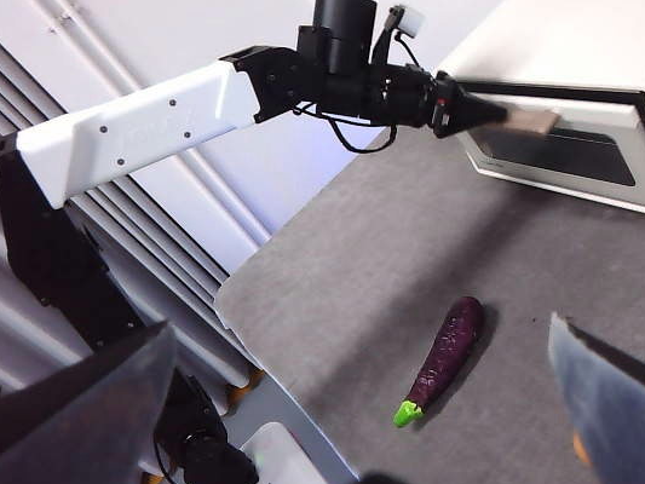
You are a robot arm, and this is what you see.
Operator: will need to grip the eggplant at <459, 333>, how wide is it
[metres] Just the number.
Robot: 0.038
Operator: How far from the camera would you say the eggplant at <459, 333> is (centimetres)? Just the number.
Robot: 61.1
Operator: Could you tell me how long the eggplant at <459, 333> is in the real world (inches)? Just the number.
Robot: 5.9
